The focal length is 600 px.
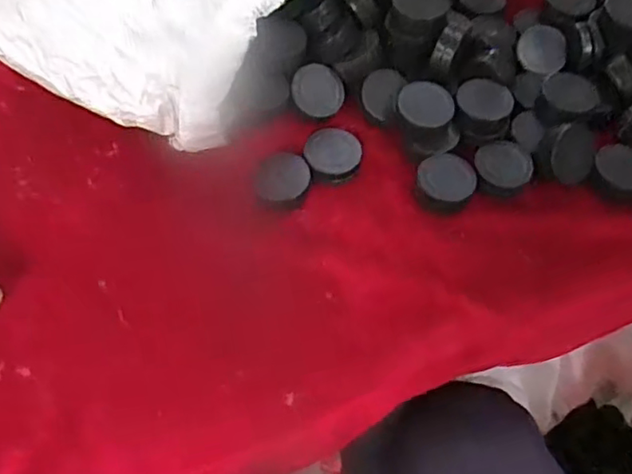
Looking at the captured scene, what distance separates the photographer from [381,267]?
12.39 inches

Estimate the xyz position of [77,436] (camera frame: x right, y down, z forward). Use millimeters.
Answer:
(-105, 87, 262)

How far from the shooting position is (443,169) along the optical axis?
337 millimetres

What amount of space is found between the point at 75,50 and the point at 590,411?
872 millimetres

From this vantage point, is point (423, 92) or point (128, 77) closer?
point (128, 77)

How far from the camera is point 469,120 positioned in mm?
347

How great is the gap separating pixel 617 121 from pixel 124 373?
0.303 meters

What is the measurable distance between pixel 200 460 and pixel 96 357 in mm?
69

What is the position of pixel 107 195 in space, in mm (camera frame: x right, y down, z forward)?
(-114, -23, 327)

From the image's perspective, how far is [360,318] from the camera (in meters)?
0.302

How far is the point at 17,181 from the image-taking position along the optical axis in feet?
1.076

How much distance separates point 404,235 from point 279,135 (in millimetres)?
92

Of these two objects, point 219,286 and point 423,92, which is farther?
point 423,92

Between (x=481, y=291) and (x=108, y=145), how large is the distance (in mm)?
224

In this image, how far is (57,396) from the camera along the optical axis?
26.9 centimetres

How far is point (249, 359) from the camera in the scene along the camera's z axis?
284 millimetres

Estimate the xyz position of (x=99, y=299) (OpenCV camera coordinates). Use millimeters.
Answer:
(-107, 31, 295)

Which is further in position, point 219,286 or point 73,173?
point 73,173

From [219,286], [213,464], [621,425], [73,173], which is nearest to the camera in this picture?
[213,464]

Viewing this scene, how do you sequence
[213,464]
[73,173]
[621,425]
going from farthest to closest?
[621,425]
[73,173]
[213,464]

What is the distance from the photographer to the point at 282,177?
327 mm

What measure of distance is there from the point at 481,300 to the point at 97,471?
200mm

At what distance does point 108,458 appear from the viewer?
0.854ft
